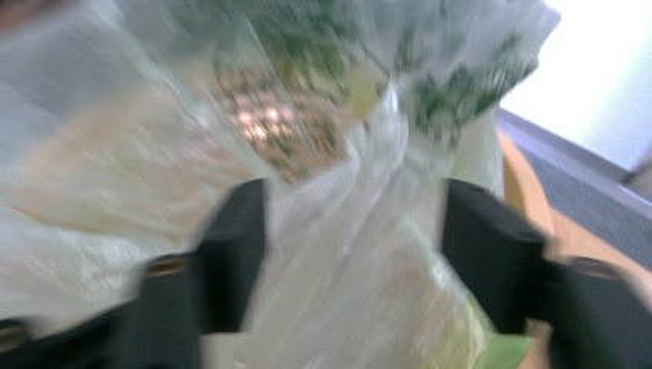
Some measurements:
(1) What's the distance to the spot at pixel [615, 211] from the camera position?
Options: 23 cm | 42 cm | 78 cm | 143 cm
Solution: 143 cm
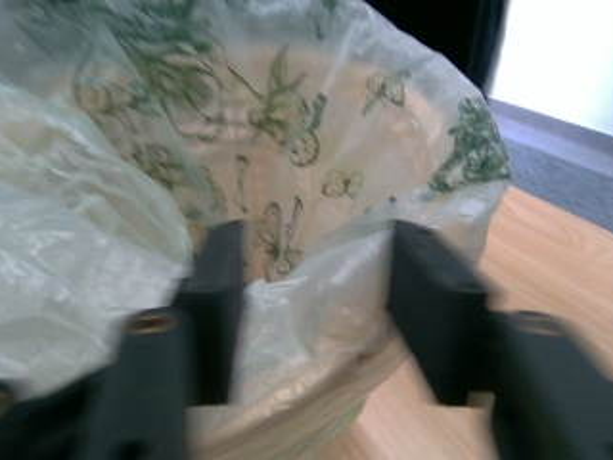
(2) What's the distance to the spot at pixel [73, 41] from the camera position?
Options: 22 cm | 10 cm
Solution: 22 cm
